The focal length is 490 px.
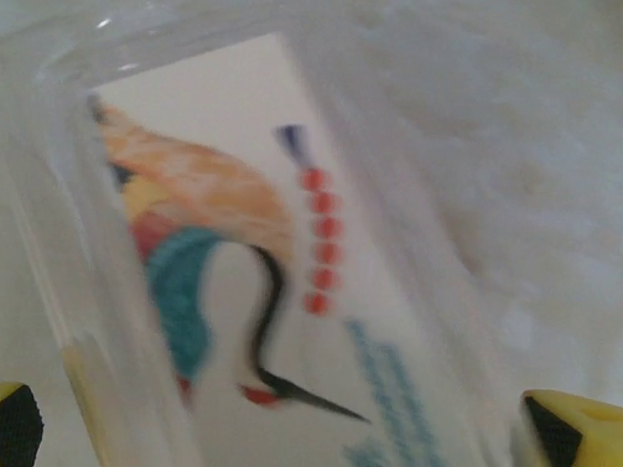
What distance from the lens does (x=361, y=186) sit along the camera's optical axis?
125 mm

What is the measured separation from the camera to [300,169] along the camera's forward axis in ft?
0.40

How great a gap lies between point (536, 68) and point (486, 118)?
0.074 ft

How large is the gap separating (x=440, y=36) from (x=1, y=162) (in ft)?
0.39

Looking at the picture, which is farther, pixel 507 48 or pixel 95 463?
pixel 507 48

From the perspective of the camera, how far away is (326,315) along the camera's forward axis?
117 mm

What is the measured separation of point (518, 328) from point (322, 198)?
0.06 metres

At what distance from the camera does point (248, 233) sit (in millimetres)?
116

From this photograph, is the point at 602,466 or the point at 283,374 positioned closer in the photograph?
the point at 602,466

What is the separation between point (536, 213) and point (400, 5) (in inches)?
2.65

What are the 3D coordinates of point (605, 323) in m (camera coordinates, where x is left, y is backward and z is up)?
(-0.076, -0.133, -0.024)

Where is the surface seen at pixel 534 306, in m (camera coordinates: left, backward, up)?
(-0.057, -0.130, -0.019)

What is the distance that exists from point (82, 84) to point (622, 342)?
15.3cm

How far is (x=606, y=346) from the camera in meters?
0.13

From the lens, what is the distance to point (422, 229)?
0.13 m

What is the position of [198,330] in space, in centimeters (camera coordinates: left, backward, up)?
(2.6, -11.1, -2.2)

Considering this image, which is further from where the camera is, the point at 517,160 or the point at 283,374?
the point at 517,160

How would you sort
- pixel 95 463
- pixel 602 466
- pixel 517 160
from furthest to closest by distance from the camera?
1. pixel 517 160
2. pixel 95 463
3. pixel 602 466

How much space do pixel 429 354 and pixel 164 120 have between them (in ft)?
0.28

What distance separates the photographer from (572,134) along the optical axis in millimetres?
140

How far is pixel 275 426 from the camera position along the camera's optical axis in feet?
0.36

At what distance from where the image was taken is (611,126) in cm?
14.3

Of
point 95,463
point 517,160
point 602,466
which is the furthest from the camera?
point 517,160
